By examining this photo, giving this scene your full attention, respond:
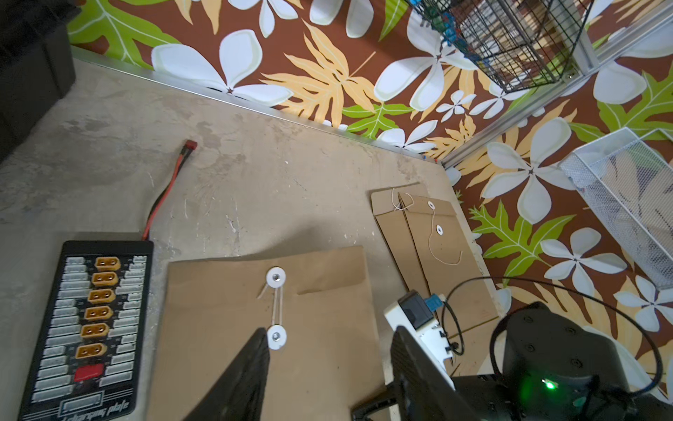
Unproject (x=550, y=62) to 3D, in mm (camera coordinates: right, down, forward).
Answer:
(508, -317, 552)

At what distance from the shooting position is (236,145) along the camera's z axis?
0.383 meters

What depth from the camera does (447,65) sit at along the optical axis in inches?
19.62

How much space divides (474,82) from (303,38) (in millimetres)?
417

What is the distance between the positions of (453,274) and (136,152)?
0.625m

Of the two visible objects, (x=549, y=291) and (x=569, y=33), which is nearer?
(x=569, y=33)

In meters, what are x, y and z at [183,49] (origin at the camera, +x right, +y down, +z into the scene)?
(-0.235, -0.229, 0.367)

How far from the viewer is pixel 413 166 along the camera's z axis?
2.229ft

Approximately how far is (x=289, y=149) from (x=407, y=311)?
32.5 centimetres

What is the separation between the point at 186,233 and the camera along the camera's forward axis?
0.290 meters

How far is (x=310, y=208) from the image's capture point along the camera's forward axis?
0.410m

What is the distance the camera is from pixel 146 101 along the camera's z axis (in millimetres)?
333

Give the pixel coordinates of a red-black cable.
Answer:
(171, 182)

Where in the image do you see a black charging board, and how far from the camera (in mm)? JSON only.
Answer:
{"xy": [87, 321], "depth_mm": 205}

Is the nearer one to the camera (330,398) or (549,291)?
(330,398)

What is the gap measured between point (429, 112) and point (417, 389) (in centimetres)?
65.2

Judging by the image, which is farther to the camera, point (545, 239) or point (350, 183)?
point (545, 239)

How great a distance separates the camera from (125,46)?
34.6 cm

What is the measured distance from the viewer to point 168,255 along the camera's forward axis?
0.271m
